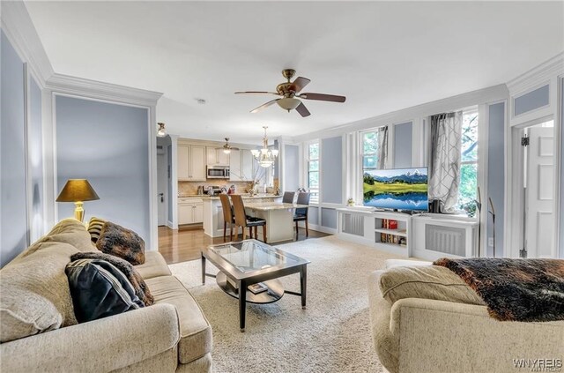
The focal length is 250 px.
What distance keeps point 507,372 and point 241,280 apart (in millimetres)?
1635

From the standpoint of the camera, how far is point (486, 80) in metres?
3.19

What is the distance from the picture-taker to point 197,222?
7117mm

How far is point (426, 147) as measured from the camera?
432 centimetres

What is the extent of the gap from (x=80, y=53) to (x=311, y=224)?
18.2 ft

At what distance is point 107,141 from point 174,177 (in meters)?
3.32

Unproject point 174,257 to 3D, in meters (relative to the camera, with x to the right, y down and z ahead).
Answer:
(-1.80, 1.19, 4.17)

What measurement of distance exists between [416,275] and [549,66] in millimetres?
3092

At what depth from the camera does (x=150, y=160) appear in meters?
3.70

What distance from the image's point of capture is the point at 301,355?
182 cm

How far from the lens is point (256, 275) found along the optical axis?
7.14 feet

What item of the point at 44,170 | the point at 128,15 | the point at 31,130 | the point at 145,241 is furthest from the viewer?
the point at 145,241

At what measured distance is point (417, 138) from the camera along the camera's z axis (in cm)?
438

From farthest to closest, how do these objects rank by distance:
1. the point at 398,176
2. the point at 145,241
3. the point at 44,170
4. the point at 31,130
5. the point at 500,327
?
the point at 398,176
the point at 145,241
the point at 44,170
the point at 31,130
the point at 500,327

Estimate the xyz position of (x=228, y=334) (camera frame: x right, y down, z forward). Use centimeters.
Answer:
(-44, 123, 208)

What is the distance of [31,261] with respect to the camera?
1.17 metres

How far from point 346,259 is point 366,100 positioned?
2.54 meters

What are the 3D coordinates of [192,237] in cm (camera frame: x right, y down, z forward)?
(-203, 116, 566)

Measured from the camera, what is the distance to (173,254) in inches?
172

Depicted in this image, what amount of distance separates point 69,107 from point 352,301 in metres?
4.12

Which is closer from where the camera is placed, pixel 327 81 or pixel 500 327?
pixel 500 327

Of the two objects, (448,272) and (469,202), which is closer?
(448,272)

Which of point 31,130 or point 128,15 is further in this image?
point 31,130
